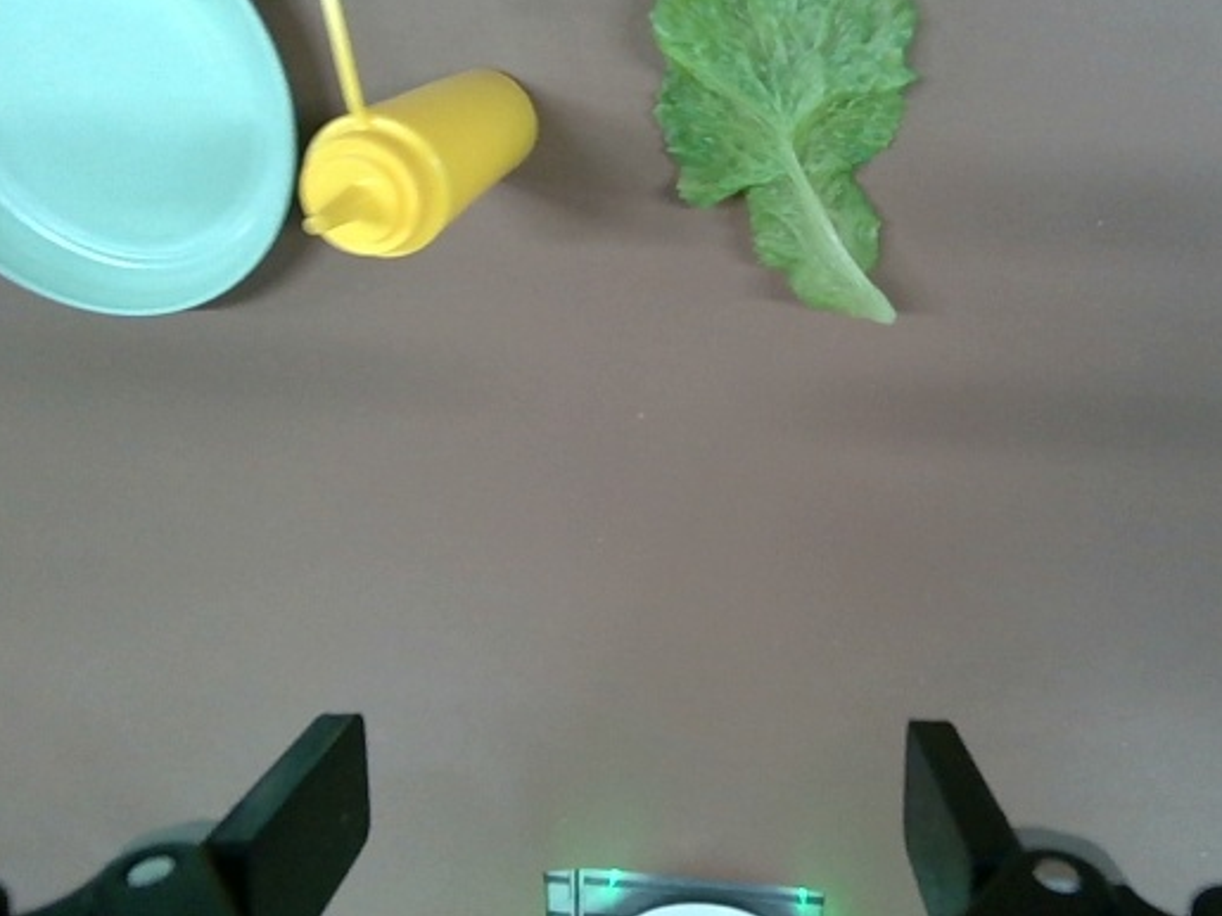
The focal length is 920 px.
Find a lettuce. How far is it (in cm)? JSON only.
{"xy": [791, 103], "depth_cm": 39.2}
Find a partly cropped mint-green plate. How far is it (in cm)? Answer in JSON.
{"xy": [98, 74], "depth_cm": 41.8}
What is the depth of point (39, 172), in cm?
43.9
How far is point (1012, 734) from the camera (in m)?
0.56
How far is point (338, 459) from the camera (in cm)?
50.6
